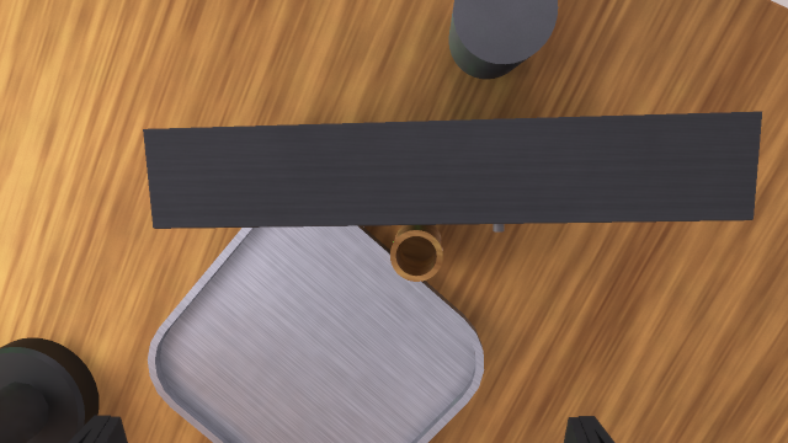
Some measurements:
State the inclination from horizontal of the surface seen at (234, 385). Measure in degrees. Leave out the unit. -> 0
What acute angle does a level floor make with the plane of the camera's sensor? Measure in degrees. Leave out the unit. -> 11
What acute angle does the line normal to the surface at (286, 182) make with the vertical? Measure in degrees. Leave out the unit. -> 0
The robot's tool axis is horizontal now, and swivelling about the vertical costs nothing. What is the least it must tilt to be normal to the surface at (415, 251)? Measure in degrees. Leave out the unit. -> 90
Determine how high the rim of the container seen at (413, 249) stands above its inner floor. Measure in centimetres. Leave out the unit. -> 3
